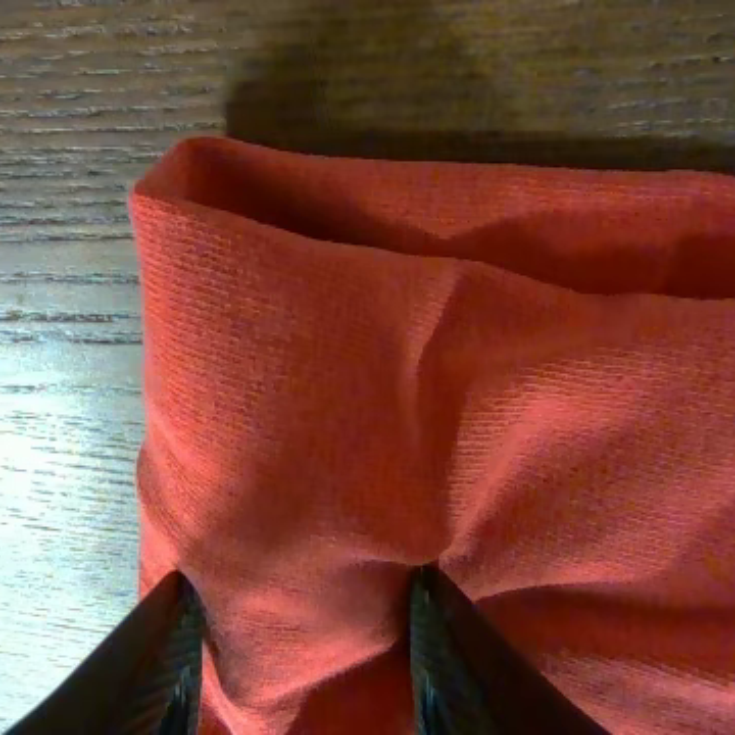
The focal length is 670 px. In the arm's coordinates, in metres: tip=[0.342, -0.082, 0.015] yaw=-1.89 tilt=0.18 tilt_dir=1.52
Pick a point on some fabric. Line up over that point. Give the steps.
Fabric: at (582, 384)
Where the gripper would land: (303, 603)
Gap right in the image ≈ 0.034 m
Gap up in the image ≈ 0.033 m
Image right, in the arm's axes = (cos(yaw), sin(yaw)) = (cos(-1.89), sin(-1.89)) = (-0.314, -0.949)
Image up, in the arm's axes = (-sin(yaw), cos(yaw)) = (0.949, -0.314)
Move = gap right * image right + gap up * image up = 0.034 * (-0.314, -0.949) + 0.033 * (0.949, -0.314) = (0.021, -0.043) m
Goal = tip + move = (0.342, -0.082) + (0.021, -0.043) = (0.363, -0.125) m
Distance to move = sqrt(0.021^2 + (-0.043)^2) = 0.048 m
Lined up already (within 0.02 m)? 0.048 >= 0.02, so no
